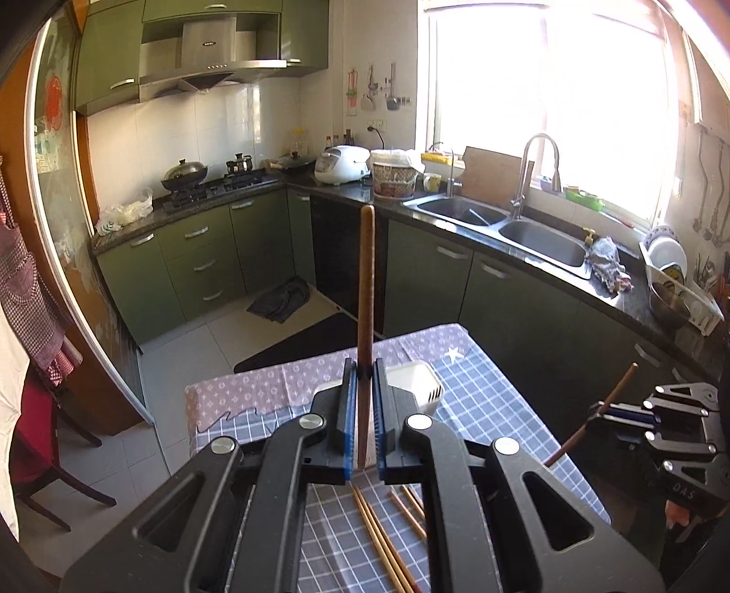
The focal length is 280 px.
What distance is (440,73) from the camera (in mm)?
1255

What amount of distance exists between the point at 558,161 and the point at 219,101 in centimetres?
212.7

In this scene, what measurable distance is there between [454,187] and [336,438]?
4.865ft

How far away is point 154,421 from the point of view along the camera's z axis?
3.464ft

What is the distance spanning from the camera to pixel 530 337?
32.71 inches

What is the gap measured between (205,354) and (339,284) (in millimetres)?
933

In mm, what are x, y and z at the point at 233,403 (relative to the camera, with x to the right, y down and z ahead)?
(-240, 194, 458)

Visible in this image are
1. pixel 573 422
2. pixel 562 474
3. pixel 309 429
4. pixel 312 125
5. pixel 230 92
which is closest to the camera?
pixel 309 429

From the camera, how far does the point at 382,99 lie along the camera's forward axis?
1.478 metres

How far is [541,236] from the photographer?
102.1 cm

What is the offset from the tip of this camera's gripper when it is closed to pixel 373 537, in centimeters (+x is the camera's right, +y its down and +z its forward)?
(1.6, 28.5, 14.4)

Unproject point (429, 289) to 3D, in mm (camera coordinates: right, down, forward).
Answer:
(274, -39, 1133)

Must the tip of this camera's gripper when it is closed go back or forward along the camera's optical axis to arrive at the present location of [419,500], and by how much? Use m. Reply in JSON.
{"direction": "forward", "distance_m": 0.190}

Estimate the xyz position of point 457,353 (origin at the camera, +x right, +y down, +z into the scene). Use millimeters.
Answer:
(202, 117, 567)

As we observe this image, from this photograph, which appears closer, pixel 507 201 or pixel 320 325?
pixel 507 201

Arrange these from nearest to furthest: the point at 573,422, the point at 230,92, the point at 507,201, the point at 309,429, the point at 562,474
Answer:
the point at 309,429, the point at 562,474, the point at 573,422, the point at 507,201, the point at 230,92

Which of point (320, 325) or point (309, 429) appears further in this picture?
point (320, 325)

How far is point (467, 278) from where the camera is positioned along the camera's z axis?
0.961 metres

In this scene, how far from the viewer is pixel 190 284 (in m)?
1.514

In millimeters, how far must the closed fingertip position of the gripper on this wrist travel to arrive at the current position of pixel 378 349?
459

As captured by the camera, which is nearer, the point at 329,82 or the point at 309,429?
the point at 309,429

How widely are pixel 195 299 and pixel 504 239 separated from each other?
5.693ft

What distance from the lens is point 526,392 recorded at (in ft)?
2.987

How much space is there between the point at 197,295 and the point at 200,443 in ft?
4.807

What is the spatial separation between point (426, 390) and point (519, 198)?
43.25 inches

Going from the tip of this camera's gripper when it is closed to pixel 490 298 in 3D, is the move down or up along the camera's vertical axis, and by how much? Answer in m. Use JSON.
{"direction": "up", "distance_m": 0.036}

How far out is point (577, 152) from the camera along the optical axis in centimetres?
89.6
